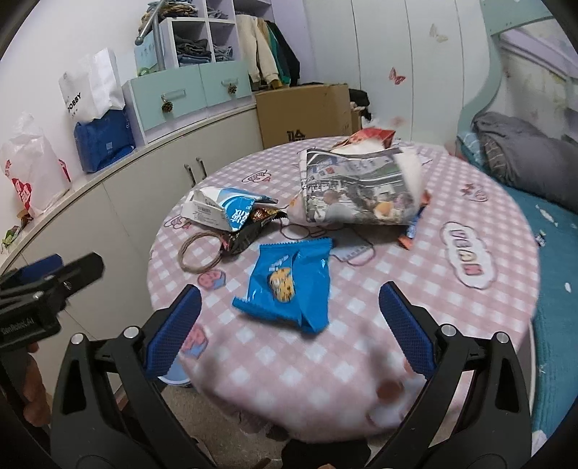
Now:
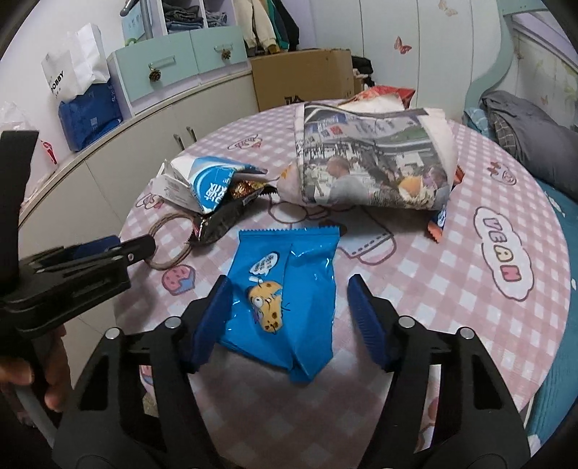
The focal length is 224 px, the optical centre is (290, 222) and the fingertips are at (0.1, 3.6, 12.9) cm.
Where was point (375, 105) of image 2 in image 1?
[360, 148]
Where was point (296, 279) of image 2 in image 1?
[302, 271]
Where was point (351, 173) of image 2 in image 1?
[340, 201]
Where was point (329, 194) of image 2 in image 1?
[324, 216]
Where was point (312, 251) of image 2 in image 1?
[313, 254]
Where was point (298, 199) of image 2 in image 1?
[303, 220]
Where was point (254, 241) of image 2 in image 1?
[271, 252]
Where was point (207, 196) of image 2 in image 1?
[233, 219]
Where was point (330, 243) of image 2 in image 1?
[325, 249]
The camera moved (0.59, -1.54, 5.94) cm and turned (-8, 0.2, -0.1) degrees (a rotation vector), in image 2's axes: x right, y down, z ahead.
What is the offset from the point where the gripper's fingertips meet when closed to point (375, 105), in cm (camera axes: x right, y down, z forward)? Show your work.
Match in image 1: (360, 148)
Lens distortion: too large to triangulate
Depth by eye ≈ 17.5 cm
Right of the camera ≈ 7.8 cm
Down from the camera ≈ -10.8 cm
From the fingertips = (right, down, depth) - fingertips = (7.8, -10.8, 17.5) - (0.1, 3.6, 12.9) = (7.7, -14.4, 4.6) cm
Between the fingers? no
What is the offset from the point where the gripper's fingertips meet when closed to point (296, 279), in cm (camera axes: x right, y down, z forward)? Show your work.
Match in image 1: (302, 271)
Lens distortion: small
Corrected for the turn = (302, 271) rotated by (8, -0.2, 0.1) degrees = (301, 239)
Parallax in y = 239 - 279 = -40 px
Pixels from centre = 239 - 222 = 17 px
Depth = (focal length × move down - pixels from centre × move ahead) / parallax = (224 × (-1.54) - 17 × 5.94) / (-40) = (-344.96 - 100.98) / (-40) = -445.94 / (-40) = 11.1 cm
Right of the camera = (x - centre x) × depth / focal length = (296 - 290) × 11.1 / 224 = 0.3 cm
Down from the camera = (y - centre y) × depth / focal length = (279 - 222) × 11.1 / 224 = 2.8 cm
From the fingertips = (right, down, depth) - fingertips = (0.3, 2.8, 11.1) - (0.1, 3.6, 12.9) = (0.2, -0.8, -1.8) cm
Between the fingers? maybe
